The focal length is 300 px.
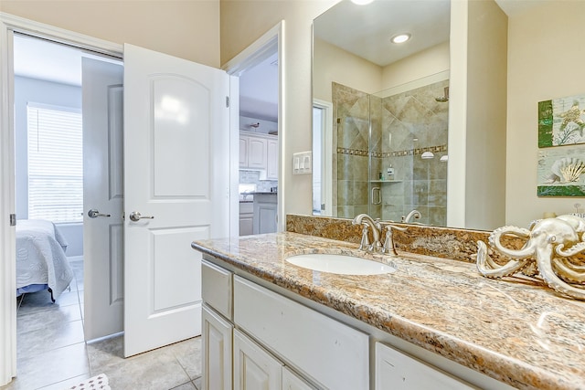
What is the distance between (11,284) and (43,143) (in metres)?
3.36

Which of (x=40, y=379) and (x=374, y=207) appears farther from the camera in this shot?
(x=40, y=379)

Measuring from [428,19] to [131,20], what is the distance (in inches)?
73.2

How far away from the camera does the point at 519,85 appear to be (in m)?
0.85

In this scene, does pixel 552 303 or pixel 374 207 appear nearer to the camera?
pixel 552 303

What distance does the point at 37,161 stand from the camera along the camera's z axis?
4.12m

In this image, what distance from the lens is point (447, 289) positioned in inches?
25.8

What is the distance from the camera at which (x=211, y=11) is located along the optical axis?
91.8 inches

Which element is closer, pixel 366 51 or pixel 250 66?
pixel 366 51

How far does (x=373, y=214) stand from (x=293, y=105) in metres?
0.79

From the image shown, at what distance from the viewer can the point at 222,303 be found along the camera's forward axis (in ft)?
3.58

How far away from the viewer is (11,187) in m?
1.63

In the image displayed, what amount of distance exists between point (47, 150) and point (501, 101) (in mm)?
5253

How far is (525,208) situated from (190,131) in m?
1.92

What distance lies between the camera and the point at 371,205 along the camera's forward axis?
1.32 metres

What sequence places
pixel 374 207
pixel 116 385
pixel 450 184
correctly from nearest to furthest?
1. pixel 450 184
2. pixel 374 207
3. pixel 116 385

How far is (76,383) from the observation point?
5.34 ft

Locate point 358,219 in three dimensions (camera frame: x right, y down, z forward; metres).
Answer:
(0.25, 0.09, 1.10)

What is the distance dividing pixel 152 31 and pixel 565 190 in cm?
239

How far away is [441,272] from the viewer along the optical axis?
0.80 metres

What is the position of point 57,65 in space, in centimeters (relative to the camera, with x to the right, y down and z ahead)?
(-285, -157, 358)

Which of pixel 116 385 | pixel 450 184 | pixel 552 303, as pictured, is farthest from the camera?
pixel 116 385

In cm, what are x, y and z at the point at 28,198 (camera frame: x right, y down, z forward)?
(-361, 5, 405)
